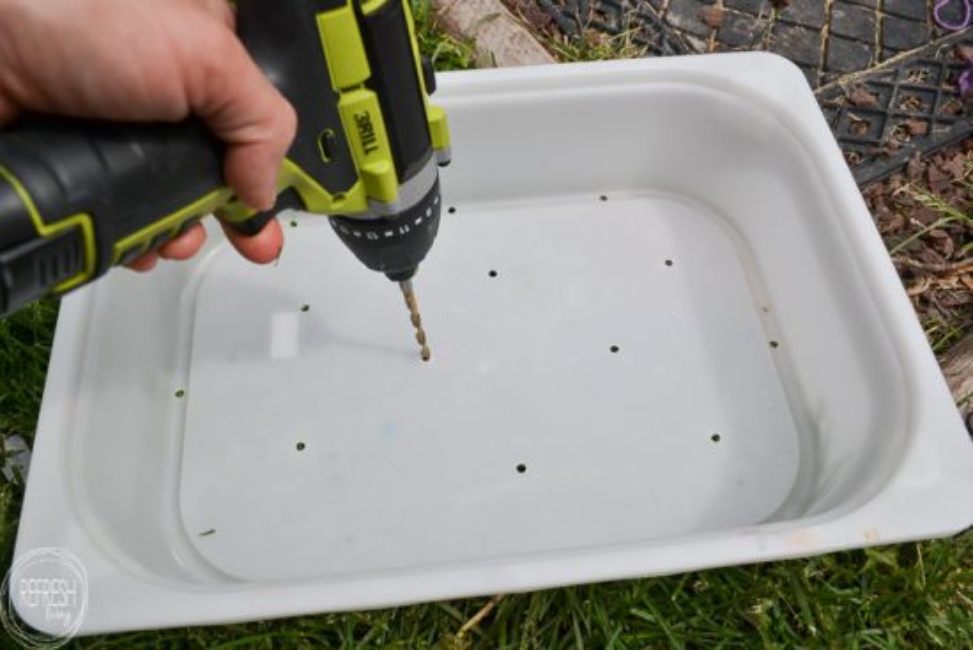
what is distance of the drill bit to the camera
about 87.2 cm
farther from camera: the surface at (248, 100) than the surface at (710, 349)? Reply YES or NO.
NO
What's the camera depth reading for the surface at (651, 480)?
about 85.6 cm
